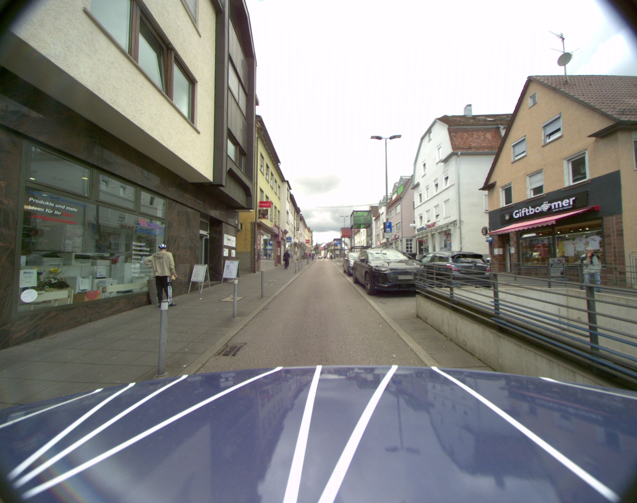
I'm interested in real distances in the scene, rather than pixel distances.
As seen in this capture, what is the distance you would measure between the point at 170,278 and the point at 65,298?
1.87 meters

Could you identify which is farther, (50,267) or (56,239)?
(56,239)

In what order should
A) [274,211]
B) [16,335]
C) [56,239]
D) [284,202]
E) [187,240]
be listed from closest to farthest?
[16,335] → [56,239] → [187,240] → [274,211] → [284,202]

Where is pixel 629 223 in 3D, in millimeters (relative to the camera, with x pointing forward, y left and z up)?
(9081, -12570, 1254)

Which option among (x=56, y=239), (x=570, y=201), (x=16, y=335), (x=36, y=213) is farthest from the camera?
(x=570, y=201)

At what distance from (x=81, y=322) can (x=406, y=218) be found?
117ft

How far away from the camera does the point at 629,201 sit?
29.9 feet

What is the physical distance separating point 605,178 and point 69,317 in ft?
60.4

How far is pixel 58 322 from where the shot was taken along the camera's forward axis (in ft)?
13.1

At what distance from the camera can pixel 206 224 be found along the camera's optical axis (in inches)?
412

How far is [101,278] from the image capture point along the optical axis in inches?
229

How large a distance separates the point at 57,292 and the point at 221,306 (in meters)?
3.35

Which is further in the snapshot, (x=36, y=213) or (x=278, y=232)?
(x=278, y=232)

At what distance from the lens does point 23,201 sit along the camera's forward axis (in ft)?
11.7

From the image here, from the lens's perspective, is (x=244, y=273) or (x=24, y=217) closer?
(x=24, y=217)

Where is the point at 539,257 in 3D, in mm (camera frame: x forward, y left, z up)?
(13005, -12744, -220)

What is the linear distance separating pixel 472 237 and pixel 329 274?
13861 mm

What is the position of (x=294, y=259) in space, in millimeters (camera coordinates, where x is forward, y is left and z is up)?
(36182, 4171, -832)

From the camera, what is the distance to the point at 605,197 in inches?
381

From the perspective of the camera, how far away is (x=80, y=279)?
545 centimetres

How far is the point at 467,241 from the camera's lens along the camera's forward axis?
66.0ft

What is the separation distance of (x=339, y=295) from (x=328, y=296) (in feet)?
1.57

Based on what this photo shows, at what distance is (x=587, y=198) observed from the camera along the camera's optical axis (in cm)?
1036
